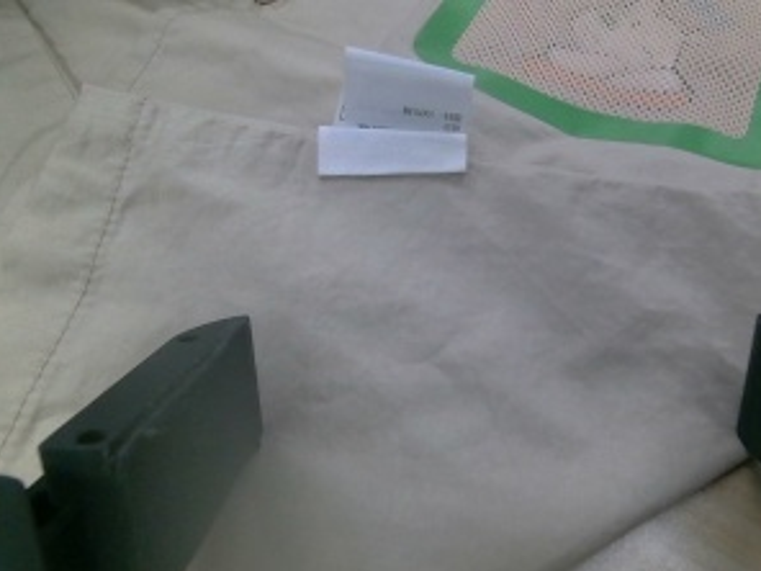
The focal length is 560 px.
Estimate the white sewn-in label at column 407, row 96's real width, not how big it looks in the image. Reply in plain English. roughly 0.013 metres
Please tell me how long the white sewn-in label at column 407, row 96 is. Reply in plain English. About 0.026 metres, I think.
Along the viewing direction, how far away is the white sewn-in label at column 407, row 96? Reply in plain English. It's 0.114 metres away.
